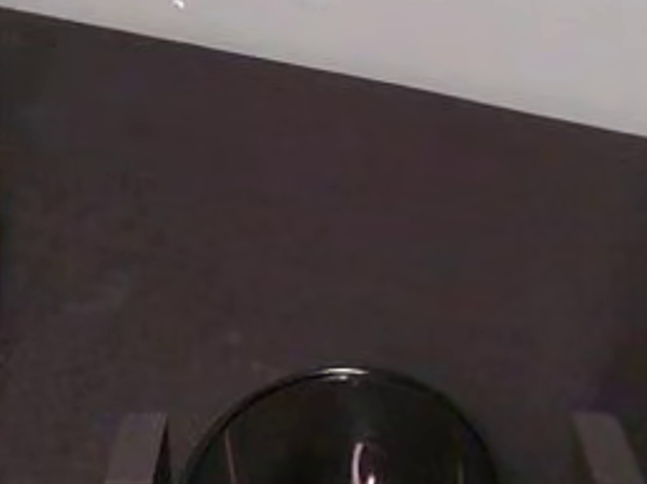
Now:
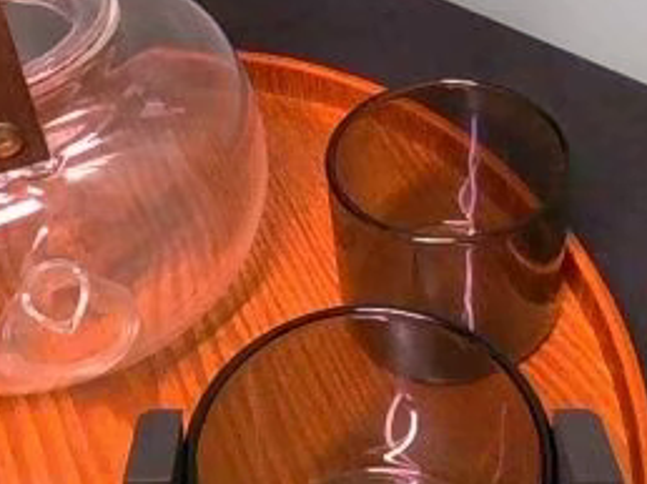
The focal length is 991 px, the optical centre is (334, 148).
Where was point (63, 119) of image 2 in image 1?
out of view
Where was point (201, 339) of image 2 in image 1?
out of view
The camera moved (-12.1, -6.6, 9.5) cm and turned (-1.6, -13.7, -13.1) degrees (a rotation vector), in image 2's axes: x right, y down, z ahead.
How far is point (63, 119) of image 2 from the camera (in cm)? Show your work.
Same point in image 1: out of view, so can't triangulate
Depth by eye: about 25.5 cm
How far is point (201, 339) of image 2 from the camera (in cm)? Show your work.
Same point in image 1: out of view, so can't triangulate
Depth by eye: about 29.9 cm
